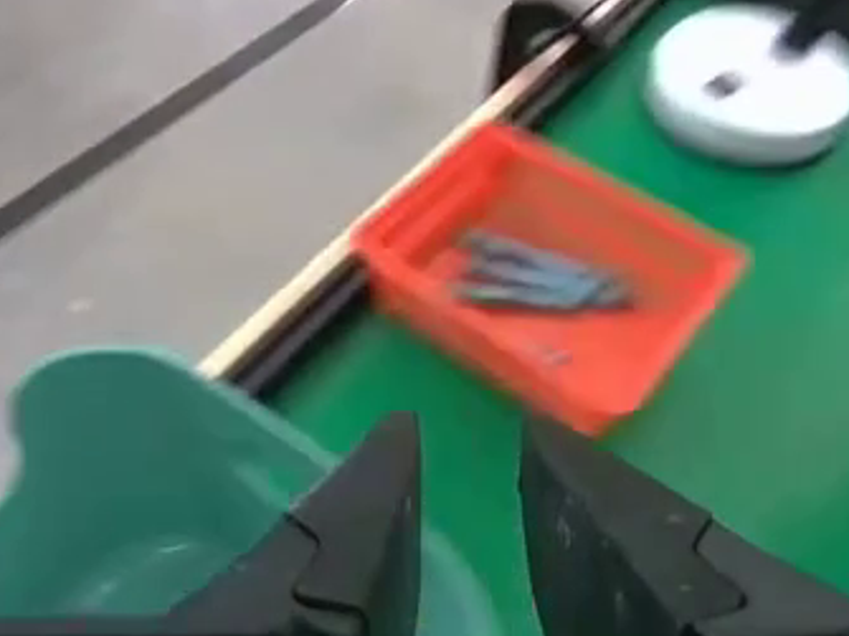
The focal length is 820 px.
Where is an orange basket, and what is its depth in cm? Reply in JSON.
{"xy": [505, 176], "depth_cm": 44.2}
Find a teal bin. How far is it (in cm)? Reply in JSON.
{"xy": [168, 472], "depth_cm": 32.1}
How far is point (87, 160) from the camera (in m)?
1.70
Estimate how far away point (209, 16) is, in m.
2.01
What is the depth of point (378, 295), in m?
0.42
